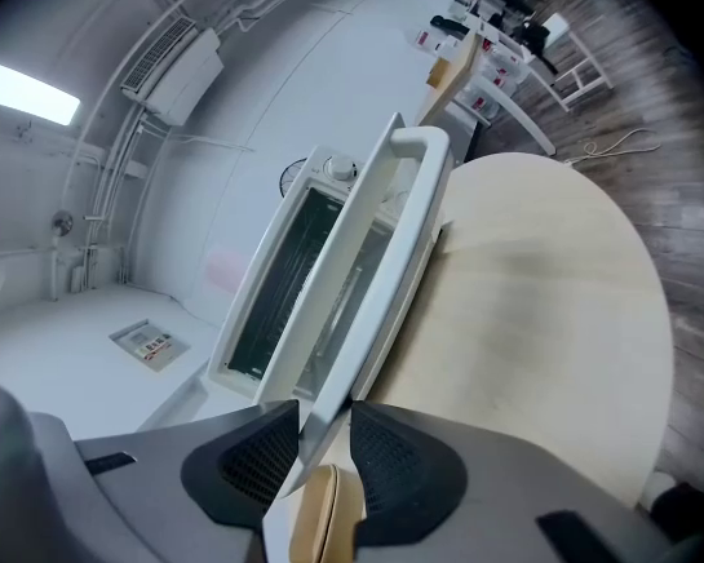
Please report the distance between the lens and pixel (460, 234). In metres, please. 0.303 metres.
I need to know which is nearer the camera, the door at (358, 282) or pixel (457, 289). Pixel (457, 289).
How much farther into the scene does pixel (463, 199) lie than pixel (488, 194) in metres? 0.070 metres.
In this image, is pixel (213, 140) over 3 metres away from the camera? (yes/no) No.
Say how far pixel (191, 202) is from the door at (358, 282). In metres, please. 2.094 metres.
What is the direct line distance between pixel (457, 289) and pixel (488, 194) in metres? 0.162 metres.
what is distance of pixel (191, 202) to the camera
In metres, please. 1.548 metres.
